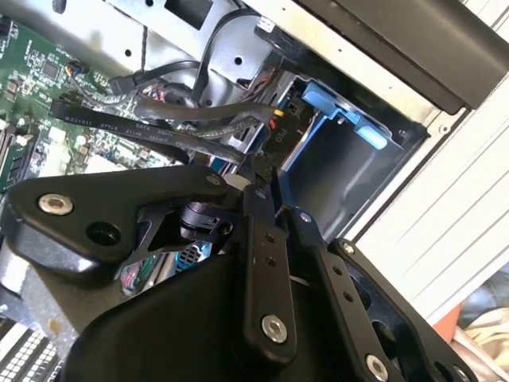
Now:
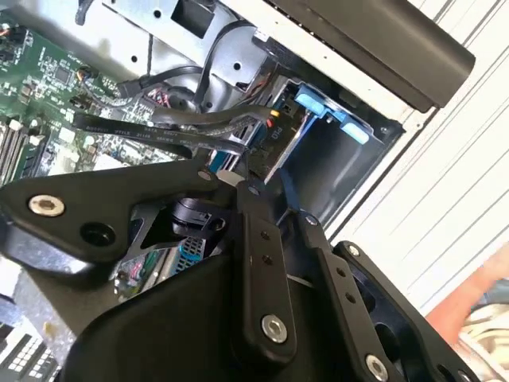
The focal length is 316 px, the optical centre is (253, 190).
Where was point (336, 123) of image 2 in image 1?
[349, 125]
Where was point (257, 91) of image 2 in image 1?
[260, 89]
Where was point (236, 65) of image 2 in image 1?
[237, 60]
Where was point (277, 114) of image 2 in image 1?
[282, 114]
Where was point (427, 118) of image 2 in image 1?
[456, 121]
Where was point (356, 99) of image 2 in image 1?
[373, 97]
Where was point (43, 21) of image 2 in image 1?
[29, 12]
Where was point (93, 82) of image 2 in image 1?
[84, 78]
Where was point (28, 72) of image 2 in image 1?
[13, 66]
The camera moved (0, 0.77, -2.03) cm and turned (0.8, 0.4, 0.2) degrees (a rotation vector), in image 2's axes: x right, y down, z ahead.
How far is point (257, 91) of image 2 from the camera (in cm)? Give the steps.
In image 1: (260, 89)
Lens distortion: small
With the camera's turn undone = (260, 89) rotated by (-0.8, -0.4, -0.2) degrees = (257, 94)
Disparity in y = 94 - 91 = 3 px, too small to triangulate
Depth by eye ~ 21.9 cm
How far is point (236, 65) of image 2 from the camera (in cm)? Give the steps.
In image 1: (237, 60)
Lens distortion: small
With the camera's turn undone = (237, 60) rotated by (-0.8, -0.4, -0.2) degrees = (234, 65)
Disparity in x = 234 - 236 = -2 px, too small to triangulate
Depth by eye ~ 21.7 cm
